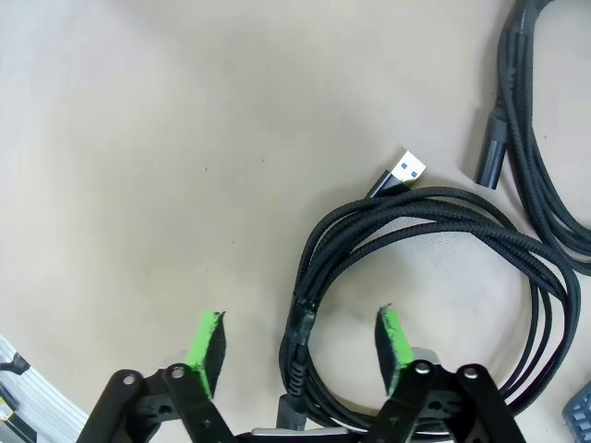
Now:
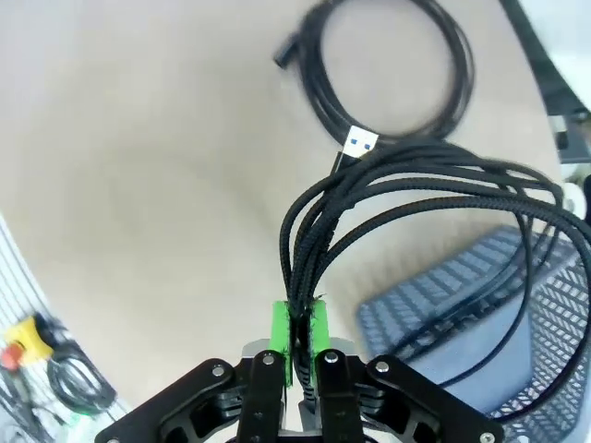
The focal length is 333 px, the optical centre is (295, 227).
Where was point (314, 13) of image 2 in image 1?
[517, 59]
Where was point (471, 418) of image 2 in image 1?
on the gripper
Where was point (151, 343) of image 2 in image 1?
out of view
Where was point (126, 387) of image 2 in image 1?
out of view
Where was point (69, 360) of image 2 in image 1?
out of view
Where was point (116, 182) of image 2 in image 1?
[257, 402]
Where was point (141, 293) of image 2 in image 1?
out of view
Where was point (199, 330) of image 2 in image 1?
out of view
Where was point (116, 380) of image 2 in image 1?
out of view
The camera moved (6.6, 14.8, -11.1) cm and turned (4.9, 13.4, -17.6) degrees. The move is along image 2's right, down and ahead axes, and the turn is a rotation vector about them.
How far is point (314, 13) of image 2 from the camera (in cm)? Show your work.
In image 1: (517, 59)
Lens distortion: too large to triangulate
Estimated depth ≈ 24.0 cm
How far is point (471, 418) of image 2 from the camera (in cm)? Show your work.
In image 1: it moves with the camera, so can't triangulate
Estimated depth ≈ 7.0 cm
